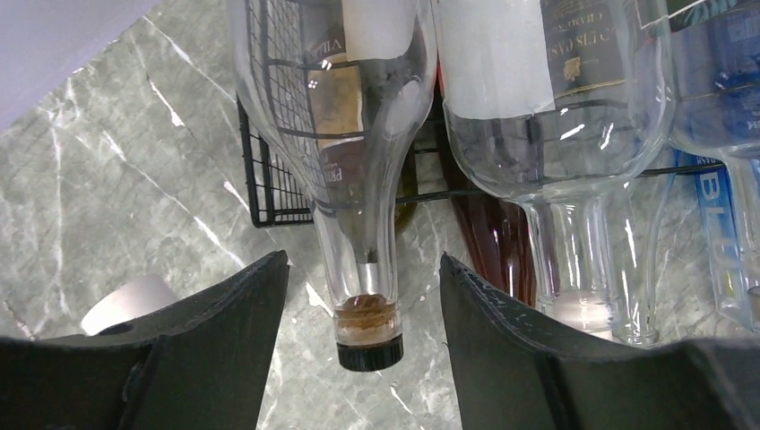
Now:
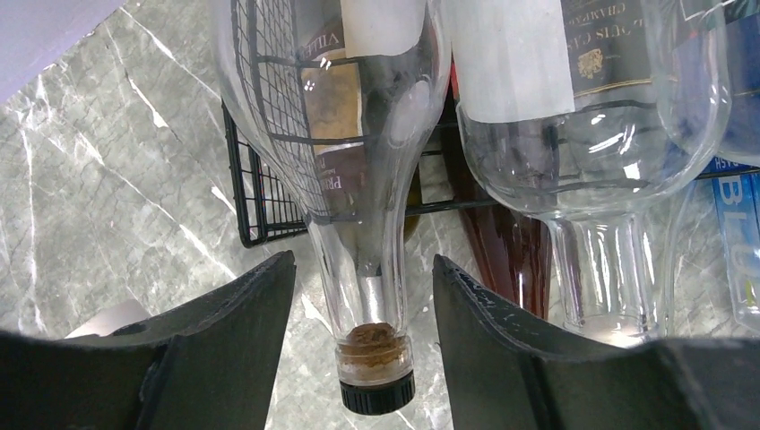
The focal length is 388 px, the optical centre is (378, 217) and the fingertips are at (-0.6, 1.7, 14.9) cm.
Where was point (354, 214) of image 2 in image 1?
[353, 203]
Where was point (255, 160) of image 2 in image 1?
[266, 152]
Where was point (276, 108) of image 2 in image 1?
[285, 106]
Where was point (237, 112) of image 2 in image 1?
[250, 108]
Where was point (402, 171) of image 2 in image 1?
[394, 160]
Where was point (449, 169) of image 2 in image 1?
[443, 165]
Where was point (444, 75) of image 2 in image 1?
[431, 76]
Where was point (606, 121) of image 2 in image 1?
[584, 119]
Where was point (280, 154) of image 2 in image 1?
[288, 146]
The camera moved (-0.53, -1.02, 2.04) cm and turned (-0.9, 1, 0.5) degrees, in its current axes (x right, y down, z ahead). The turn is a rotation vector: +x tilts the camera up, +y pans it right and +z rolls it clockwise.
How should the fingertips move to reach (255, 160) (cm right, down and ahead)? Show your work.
In image 1: (266, 152)
Lens distortion: small
Corrected for the turn = (266, 152) rotated by (0.9, -1, -0.5) degrees = (258, 146)
Shift in y = 146 - 160 = -14 px
Pixels from centre = 146 - 217 = -71 px
Depth = (focal length × move down - pixels from centre × move ahead) / shift = (388 × (-1.02) - (-71) × 2.04) / (-14) = (-395.76 - (-144.84)) / (-14) = -250.92 / (-14) = 17.9 cm
Right of the camera = (x - centre x) × depth / focal length = (255 - 378) × 17.9 / 388 = -5.7 cm
Down from the camera = (y - centre y) × depth / focal length = (160 - 217) × 17.9 / 388 = -2.6 cm
Offset = (right, down, depth) - fingertips = (-5.7, -2.6, 17.9) - (-0.6, 1.7, 14.9) = (-5.1, -4.3, 3.0) cm
If I closed now, would that point be between the fingertips? no
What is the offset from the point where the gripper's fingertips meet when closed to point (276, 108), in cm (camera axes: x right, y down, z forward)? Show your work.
In image 1: (285, 106)
Lens distortion: small
Corrected for the turn = (285, 106) rotated by (0.9, -1, -0.5) degrees = (276, 100)
Shift in y = 100 - 108 = -8 px, too small to triangulate
Depth ≈ 14.8 cm
Right of the camera = (x - centre x) × depth / focal length = (276 - 378) × 14.8 / 388 = -3.9 cm
Down from the camera = (y - centre y) × depth / focal length = (108 - 217) × 14.8 / 388 = -4.2 cm
Offset = (right, down, depth) - fingertips = (-3.9, -4.2, 14.8) - (-0.6, 1.7, 14.9) = (-3.3, -5.9, -0.1) cm
If I closed now, would that point be between the fingertips? no
